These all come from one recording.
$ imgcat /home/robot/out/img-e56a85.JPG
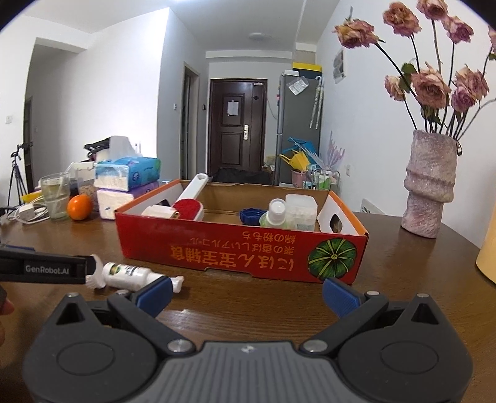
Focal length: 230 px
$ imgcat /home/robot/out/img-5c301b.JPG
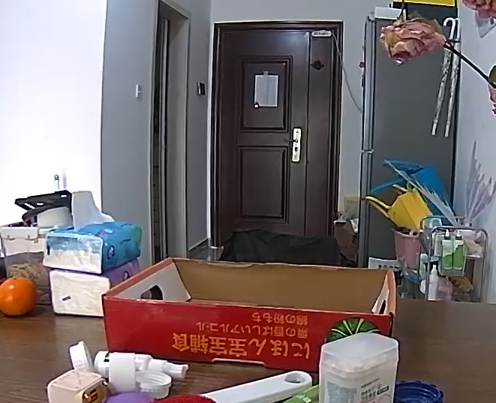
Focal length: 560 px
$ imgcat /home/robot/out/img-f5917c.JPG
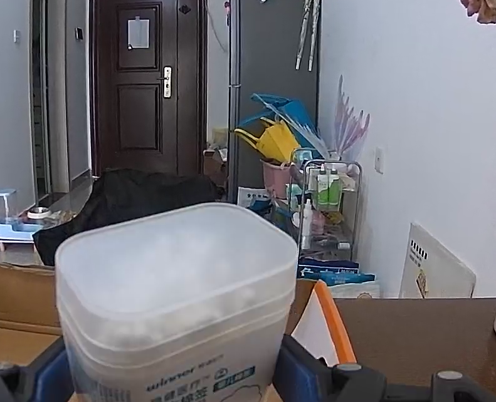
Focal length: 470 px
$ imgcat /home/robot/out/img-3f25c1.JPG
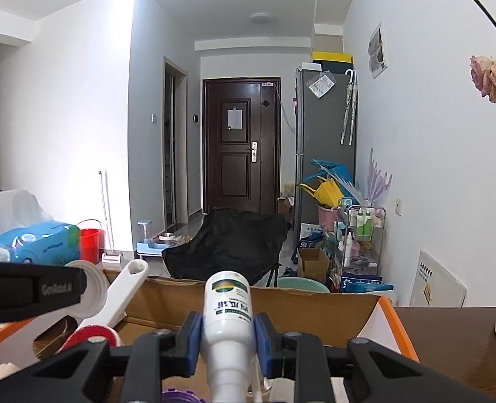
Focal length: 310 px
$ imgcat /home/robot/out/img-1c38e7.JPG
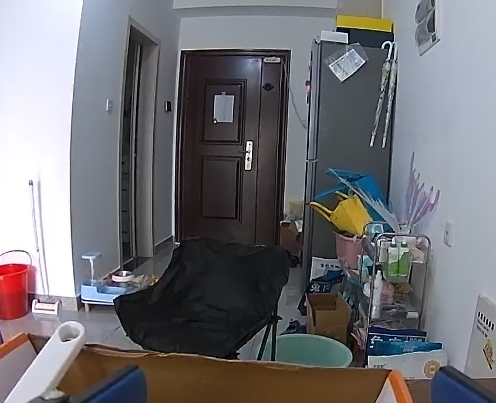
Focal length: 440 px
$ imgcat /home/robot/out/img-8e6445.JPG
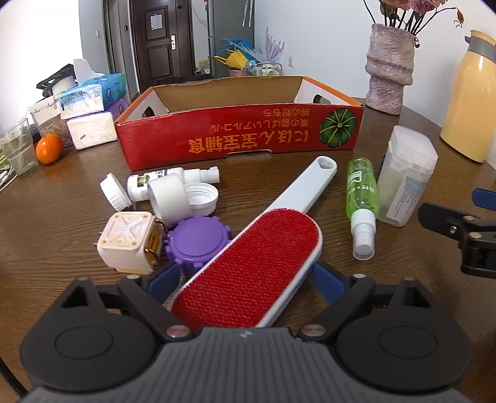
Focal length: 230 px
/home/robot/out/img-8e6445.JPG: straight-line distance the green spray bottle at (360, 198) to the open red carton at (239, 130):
0.5 feet
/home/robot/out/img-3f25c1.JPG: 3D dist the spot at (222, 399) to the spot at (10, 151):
12.2 feet
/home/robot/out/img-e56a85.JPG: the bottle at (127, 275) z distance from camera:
0.7 feet
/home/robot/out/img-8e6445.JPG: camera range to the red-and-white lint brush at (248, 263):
0.5 feet
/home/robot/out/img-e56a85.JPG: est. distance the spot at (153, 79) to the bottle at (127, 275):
9.3 feet
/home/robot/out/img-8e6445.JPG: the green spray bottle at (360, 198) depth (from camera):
0.6 feet
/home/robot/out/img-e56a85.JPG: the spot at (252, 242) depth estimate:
0.9 feet
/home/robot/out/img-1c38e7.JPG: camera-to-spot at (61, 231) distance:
8.4 feet
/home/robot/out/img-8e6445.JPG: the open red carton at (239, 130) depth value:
0.9 feet
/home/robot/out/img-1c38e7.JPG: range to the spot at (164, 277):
5.3 feet
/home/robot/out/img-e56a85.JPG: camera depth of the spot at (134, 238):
0.9 feet
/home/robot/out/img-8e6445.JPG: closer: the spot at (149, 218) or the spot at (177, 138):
the spot at (149, 218)
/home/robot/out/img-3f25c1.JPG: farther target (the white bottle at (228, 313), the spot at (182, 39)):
the spot at (182, 39)
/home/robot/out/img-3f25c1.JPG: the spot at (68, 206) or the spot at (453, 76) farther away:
the spot at (68, 206)
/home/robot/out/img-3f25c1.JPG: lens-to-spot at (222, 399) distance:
0.3 feet
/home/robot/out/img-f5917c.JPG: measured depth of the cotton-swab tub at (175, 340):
0.3 feet
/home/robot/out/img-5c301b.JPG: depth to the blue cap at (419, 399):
1.5 feet
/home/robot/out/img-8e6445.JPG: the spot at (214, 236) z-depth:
0.6 feet
